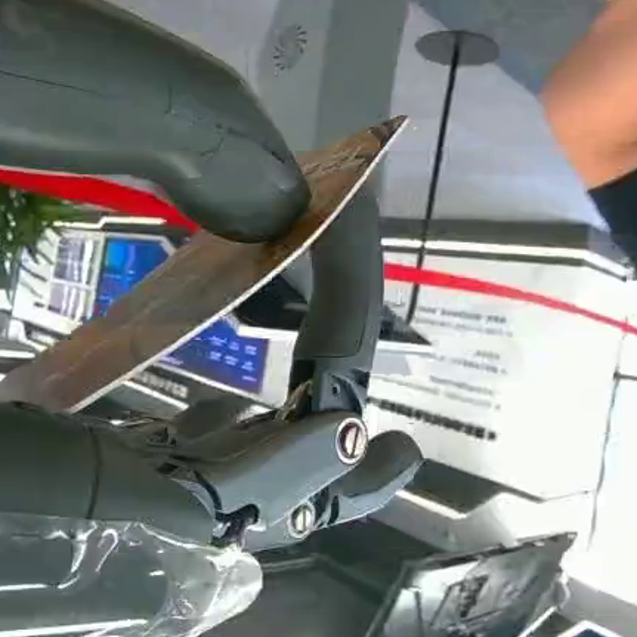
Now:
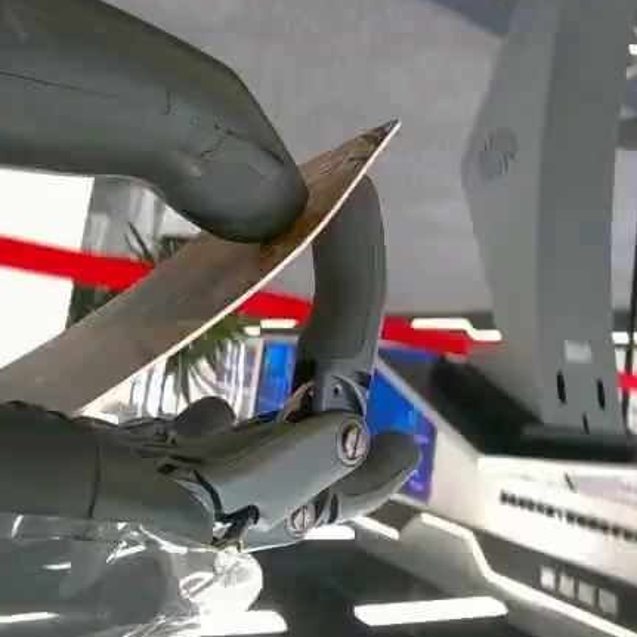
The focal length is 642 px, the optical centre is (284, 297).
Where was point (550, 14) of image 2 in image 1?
out of view
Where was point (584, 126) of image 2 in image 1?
[369, 29]
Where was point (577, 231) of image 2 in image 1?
[354, 129]
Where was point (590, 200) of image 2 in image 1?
[369, 101]
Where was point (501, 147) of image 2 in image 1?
[293, 42]
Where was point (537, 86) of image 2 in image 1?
out of view
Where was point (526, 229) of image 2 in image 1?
[307, 123]
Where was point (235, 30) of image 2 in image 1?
out of view
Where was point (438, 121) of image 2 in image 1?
[265, 16]
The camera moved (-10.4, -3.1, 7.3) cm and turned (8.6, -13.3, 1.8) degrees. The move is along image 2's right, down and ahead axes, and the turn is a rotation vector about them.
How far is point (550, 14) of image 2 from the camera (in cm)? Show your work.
In image 1: out of view, so can't triangulate
Depth by eye ≈ 112.5 cm
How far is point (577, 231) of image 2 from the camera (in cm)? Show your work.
In image 1: (354, 129)
Lens distortion: small
Without the rotation = (354, 129) rotated by (-8.6, 13.3, -1.8) degrees = (503, 219)
Parallax in x = 503 - 577 = -74 px
Pixels from centre = 503 - 284 = 219 px
Depth = (focal length · move right - pixels from centre · move ahead) / parallax = (642 · (-10.4) - 219 · 7.3) / (-74) = (-6676.8 - 1598.7) / (-74) = -8275.5 / (-74) = 111.8 cm
